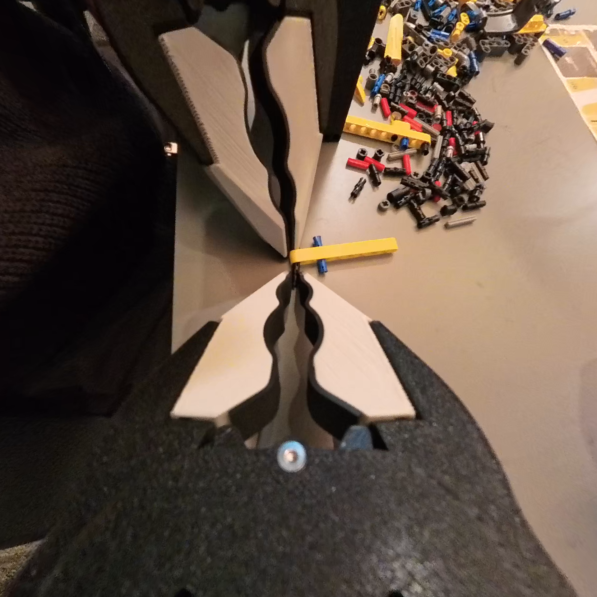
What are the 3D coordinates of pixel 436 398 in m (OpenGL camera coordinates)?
(0.038, -0.027, -0.068)

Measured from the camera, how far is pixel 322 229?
168mm

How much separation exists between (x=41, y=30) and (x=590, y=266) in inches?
15.40

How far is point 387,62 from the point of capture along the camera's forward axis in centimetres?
21.0

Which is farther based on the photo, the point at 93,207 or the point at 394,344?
the point at 93,207

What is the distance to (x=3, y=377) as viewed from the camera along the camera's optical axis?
193mm

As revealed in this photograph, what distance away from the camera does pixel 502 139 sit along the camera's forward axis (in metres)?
0.209

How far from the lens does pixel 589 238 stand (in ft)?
0.627

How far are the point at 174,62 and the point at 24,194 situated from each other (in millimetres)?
103

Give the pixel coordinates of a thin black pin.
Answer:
(294,274)

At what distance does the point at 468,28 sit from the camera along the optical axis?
0.239m

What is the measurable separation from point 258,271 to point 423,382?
0.363 ft

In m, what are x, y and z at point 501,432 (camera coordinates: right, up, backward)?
(0.117, -0.078, -0.145)

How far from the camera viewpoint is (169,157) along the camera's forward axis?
0.695 feet

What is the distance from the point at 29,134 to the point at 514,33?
39.6cm

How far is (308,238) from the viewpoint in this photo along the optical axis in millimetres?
165

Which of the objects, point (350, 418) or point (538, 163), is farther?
point (538, 163)

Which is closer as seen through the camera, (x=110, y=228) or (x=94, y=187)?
(x=94, y=187)
